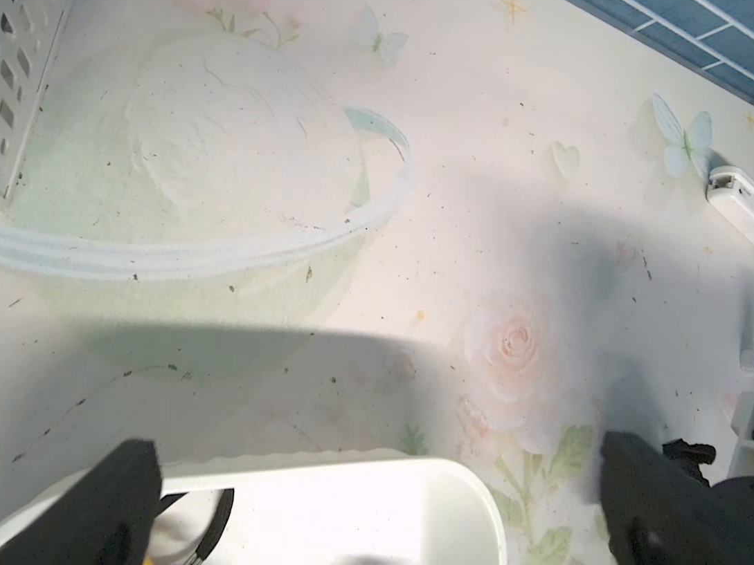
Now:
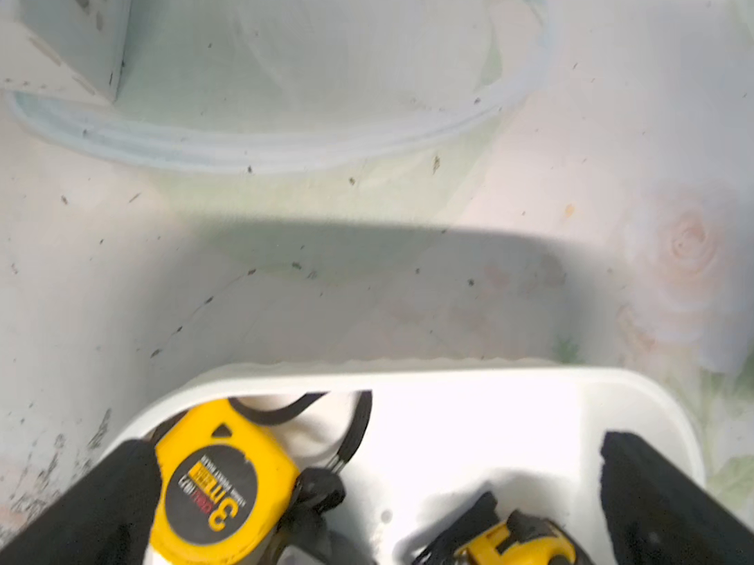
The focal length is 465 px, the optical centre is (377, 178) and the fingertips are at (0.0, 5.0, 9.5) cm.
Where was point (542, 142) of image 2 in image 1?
[400, 257]
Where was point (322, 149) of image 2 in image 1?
[206, 259]
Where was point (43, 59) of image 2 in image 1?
out of view
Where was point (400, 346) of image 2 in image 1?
[264, 442]
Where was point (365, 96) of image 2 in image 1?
[249, 213]
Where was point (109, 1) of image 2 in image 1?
[15, 126]
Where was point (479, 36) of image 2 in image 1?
[352, 167]
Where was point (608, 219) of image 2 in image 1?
[451, 323]
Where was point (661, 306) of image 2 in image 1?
[493, 397]
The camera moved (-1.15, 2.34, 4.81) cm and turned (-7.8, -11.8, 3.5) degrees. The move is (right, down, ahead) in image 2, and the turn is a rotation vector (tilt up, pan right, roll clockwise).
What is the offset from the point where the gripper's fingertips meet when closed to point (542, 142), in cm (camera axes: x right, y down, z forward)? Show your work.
In image 1: (400, 257)
Lens distortion: small, but non-square pixels can throw off triangulation
Estimated depth ≈ 26.7 cm
Right of the camera = (x - centre x) × depth / focal length = (542 - 377) × 26.7 / 465 = 9.5 cm
Down from the camera = (y - centre y) × depth / focal length = (142 - 178) × 26.7 / 465 = -2.1 cm
Offset = (right, down, depth) - fingertips = (9.5, -2.1, 26.7) - (0.0, 5.0, 9.5) = (9.5, -7.1, 17.2) cm
Between the fingers? no
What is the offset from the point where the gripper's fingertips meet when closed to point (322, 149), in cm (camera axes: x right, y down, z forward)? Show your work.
In image 1: (206, 259)
Lens distortion: small, but non-square pixels can throw off triangulation
Estimated depth ≈ 23.3 cm
Right of the camera = (x - centre x) × depth / focal length = (322 - 377) × 23.3 / 465 = -2.8 cm
Down from the camera = (y - centre y) × depth / focal length = (149 - 178) × 23.3 / 465 = -1.5 cm
Offset = (right, down, depth) - fingertips = (-2.8, -1.5, 23.3) - (0.0, 5.0, 9.5) = (-2.8, -6.5, 13.8) cm
Between the fingers? no
